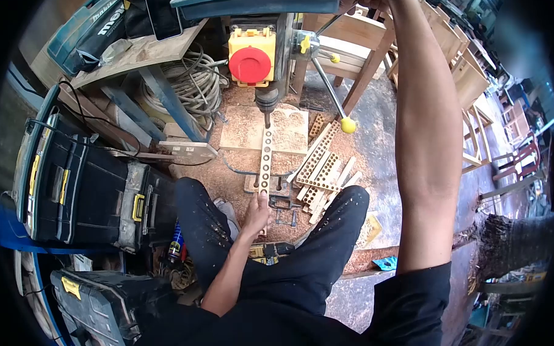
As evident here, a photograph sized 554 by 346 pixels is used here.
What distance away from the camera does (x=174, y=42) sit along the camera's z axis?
32.3cm

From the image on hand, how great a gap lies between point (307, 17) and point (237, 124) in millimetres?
431

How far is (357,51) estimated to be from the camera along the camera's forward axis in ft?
2.313

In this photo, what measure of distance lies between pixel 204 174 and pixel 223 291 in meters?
0.723

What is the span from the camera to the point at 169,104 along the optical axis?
1.839ft

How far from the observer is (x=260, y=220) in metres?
0.422

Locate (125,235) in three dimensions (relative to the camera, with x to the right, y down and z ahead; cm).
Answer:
(-53.3, 22.3, 47.3)

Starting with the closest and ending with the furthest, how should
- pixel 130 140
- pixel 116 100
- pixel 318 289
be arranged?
pixel 318 289, pixel 116 100, pixel 130 140

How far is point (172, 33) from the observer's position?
0.322 metres

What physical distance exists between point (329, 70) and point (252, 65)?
2.384ft

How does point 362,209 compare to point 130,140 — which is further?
point 130,140

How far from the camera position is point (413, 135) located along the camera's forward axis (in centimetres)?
14.1

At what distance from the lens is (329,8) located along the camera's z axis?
4.61 inches

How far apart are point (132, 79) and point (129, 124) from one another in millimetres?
251

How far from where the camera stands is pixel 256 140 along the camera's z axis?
52.7cm

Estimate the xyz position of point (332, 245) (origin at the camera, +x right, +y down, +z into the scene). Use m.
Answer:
(0.150, 0.199, 0.473)

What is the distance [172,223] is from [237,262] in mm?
552

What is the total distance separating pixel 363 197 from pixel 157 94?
75.0cm

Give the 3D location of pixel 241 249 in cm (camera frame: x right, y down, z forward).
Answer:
(-7.8, 17.0, 39.0)

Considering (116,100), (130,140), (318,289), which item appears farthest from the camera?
(130,140)

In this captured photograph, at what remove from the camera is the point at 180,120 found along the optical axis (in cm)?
67.5
